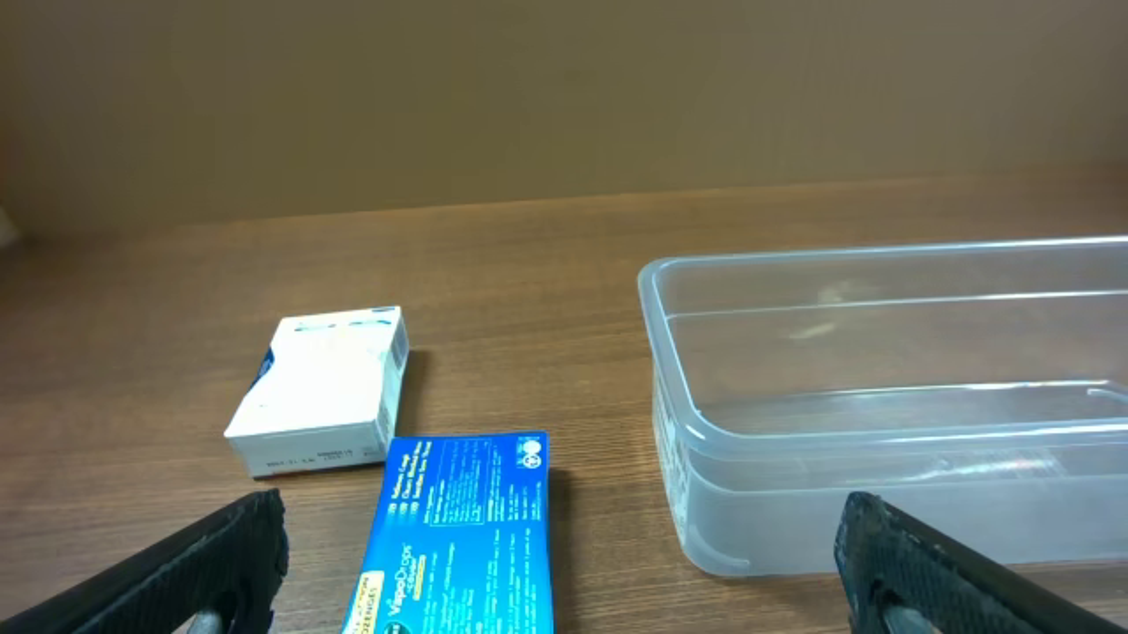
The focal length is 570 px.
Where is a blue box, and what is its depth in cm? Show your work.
Position in the image: (455, 578)
Edge pixels: (371, 532), (547, 532)
Size in the image = 547 - 371 = 176 px
Real size: about 7.6 cm
Depth = focal length * real size / size in the image = 570 * 7.6 / 176 = 24.6 cm
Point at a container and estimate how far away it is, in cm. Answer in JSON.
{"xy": [903, 372], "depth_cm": 34.6}
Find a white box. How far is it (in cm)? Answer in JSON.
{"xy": [314, 414], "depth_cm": 30.1}
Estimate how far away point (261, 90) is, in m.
0.548
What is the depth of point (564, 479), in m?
0.308
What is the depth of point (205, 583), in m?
0.075
